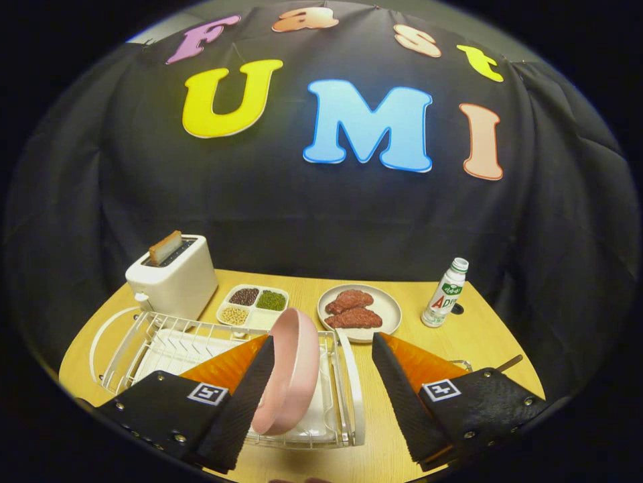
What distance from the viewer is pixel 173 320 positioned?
1.115 ft

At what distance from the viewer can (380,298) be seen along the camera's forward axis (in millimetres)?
540

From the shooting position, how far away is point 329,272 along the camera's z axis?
0.668 m

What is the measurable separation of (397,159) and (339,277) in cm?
43.6

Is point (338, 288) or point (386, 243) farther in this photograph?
point (386, 243)

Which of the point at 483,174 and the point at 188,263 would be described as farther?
the point at 483,174

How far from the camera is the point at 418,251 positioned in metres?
0.632

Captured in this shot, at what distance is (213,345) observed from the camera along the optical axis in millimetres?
349

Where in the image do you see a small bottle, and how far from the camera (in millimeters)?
[445,293], 403 millimeters

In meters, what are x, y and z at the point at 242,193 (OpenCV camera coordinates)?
(-0.221, -0.155, 0.573)

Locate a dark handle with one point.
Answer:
(508, 364)

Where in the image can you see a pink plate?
[290, 372]

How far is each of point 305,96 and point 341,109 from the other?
0.108 m

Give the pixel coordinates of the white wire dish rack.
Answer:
(157, 343)

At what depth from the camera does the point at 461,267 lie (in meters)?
0.381

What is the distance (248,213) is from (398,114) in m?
0.531

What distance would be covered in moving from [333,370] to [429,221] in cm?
52.1

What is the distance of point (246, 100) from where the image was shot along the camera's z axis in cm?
46.6

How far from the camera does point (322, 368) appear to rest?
32.3cm

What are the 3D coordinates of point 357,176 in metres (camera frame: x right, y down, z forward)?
(0.095, -0.198, 0.556)

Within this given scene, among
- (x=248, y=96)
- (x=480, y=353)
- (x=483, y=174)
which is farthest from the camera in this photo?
(x=483, y=174)

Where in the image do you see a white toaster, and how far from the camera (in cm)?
(174, 276), 34.9 cm
